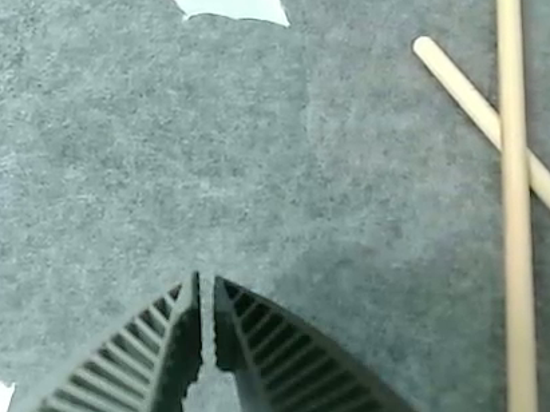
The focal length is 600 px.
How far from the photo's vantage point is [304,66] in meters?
0.172

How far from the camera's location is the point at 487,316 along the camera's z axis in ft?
0.490

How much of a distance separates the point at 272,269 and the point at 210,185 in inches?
1.17

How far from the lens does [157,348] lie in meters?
0.106

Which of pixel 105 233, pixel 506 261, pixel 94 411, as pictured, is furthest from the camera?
pixel 105 233

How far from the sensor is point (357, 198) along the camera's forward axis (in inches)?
6.34

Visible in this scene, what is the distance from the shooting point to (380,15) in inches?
6.74

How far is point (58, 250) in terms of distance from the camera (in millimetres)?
173

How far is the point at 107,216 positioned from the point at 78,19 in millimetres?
66

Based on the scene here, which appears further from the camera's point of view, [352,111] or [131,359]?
[352,111]

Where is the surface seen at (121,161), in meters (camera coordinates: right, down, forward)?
(-0.045, -0.013, 0.176)

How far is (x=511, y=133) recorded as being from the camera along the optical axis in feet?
0.504

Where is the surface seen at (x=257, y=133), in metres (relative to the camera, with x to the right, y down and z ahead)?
(-0.005, -0.021, 0.170)

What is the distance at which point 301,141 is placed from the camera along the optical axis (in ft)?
0.549

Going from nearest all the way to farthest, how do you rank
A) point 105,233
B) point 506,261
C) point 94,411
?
point 94,411 < point 506,261 < point 105,233

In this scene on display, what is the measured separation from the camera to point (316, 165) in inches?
6.49

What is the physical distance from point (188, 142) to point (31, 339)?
7.1 cm

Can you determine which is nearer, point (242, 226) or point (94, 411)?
point (94, 411)

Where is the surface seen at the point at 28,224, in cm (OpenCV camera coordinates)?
(-7.3, 0.5, 17.7)

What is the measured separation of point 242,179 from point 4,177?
75mm

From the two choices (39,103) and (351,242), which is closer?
(351,242)

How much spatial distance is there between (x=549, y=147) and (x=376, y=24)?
0.185 ft

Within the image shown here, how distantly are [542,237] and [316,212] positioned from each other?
0.055m
